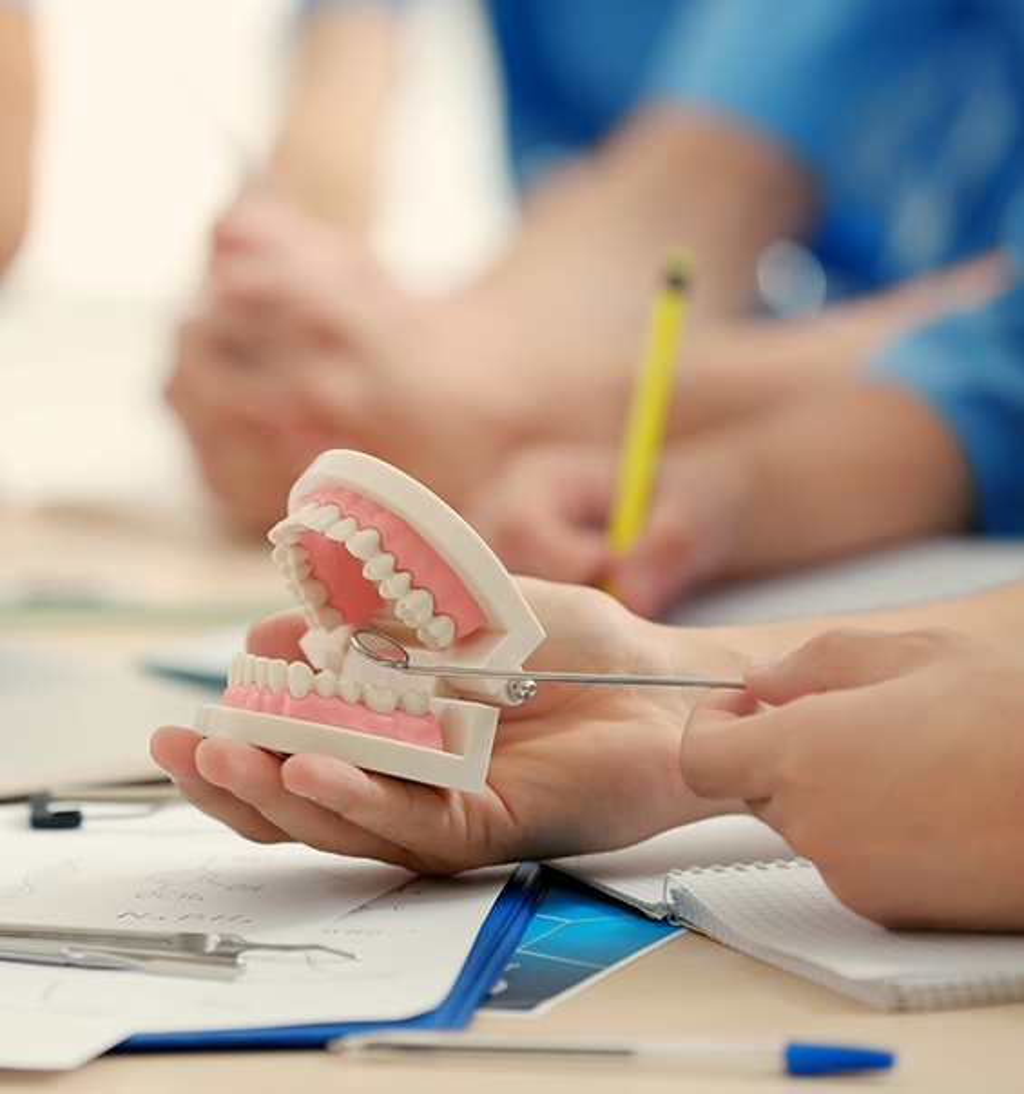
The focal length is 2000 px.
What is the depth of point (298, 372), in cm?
116.8
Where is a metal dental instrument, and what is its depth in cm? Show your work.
Pixel: (515, 678)
Endpoints: (352, 645), (743, 685)
Span in pixels = sqrt((743 - 352)^2 + (685 - 645)^2) = 393 px
True span ≈ 10.2 cm
Distance from the camera = focal length * true span / span in pixels = 2000 * 10.2 / 393 = 51.9 cm
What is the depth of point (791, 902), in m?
0.496
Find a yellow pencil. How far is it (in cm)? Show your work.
Pixel: (647, 406)
Endpoints: (618, 555), (680, 250)
Span in pixels = sqrt((680 - 618)^2 + (555 - 250)^2) = 311 px
True span ≈ 14.4 cm
Distance from the camera = focal length * true span / span in pixels = 2000 * 14.4 / 311 = 92.6 cm
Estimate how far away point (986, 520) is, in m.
1.076
